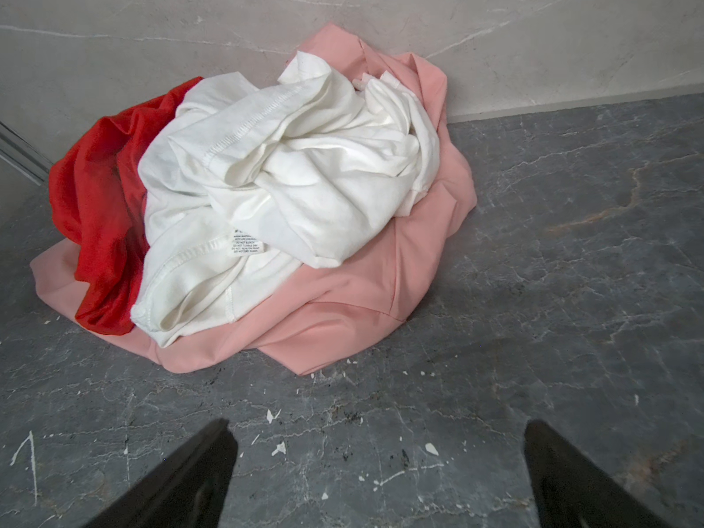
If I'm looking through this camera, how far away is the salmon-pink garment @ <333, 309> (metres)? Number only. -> 0.226
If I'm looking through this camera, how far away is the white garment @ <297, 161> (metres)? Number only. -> 0.222
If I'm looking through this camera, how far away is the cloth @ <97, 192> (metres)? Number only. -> 0.254
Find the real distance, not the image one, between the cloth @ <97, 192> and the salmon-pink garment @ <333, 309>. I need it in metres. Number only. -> 0.226
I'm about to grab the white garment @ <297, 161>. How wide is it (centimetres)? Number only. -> 27.3
